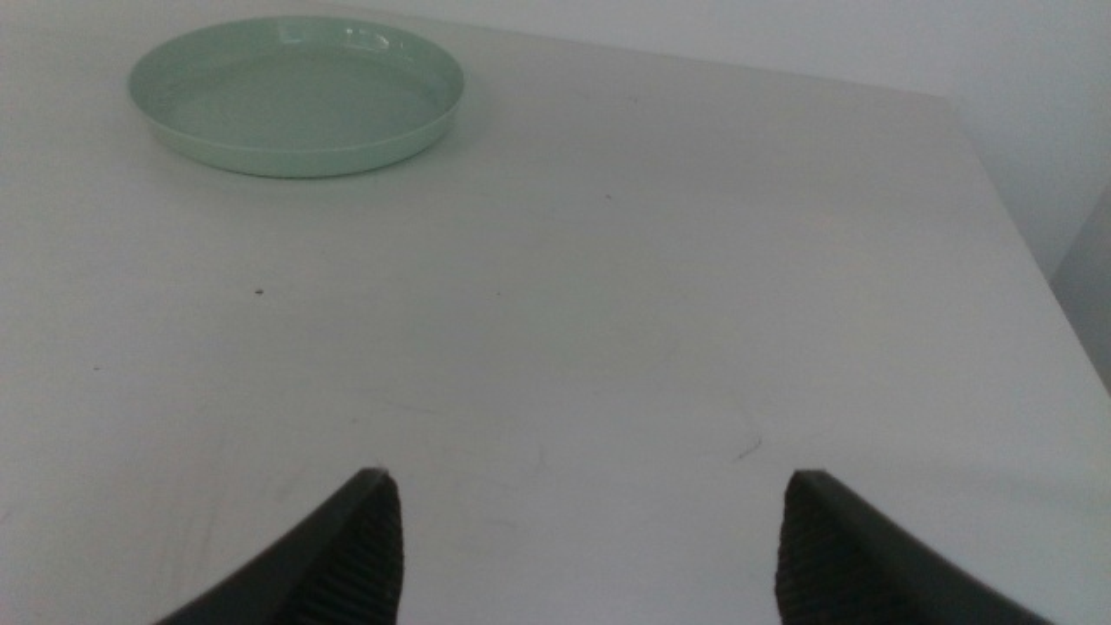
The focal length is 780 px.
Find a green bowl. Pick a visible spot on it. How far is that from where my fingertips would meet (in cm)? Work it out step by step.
Where the fingertips would meet: at (599, 520), depth: about 11.9 cm
Green bowl: at (299, 92), depth: about 48.3 cm
Ahead = object depth - fingertip depth = 48.3 - 11.9 = 36.4 cm
Right of the fingertips: about -16.4 cm
Down from the fingertips: about -16.5 cm
Straight-line distance = sqrt(ahead^2 + right^2 + down^2) = sqrt(36.4^2 + (-16.4)^2 + (-16.5)^2) = 43.2 cm
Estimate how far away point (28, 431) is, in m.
0.268
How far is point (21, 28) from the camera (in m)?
0.512
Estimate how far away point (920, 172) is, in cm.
48.7
